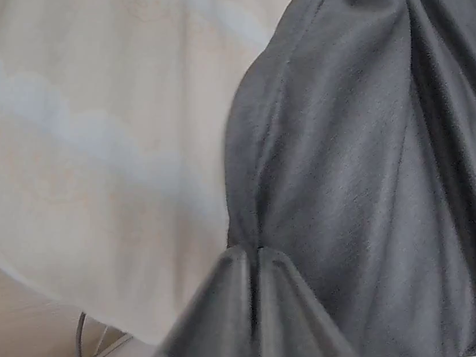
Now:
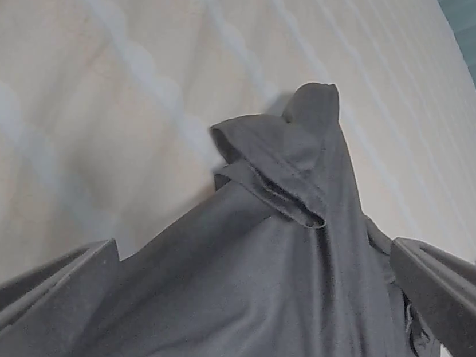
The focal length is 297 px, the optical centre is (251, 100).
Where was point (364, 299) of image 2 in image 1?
[466, 5]
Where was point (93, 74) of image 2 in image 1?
out of view
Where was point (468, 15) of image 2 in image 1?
out of view
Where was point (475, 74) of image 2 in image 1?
out of view
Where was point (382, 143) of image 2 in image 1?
out of view
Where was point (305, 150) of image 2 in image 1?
out of view
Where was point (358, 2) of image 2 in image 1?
out of view
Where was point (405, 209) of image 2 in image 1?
out of view
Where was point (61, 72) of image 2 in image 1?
out of view
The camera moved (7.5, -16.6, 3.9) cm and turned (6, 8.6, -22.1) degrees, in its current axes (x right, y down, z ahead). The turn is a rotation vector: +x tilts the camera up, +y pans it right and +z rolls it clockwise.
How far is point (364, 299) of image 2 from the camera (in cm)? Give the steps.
Same point in image 1: (466, 5)
Lens distortion: too large to triangulate
Depth by eye ≈ 22.4 cm
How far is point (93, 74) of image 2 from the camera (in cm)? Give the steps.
Same point in image 1: out of view, so can't triangulate
Depth by eye ≈ 14.6 cm
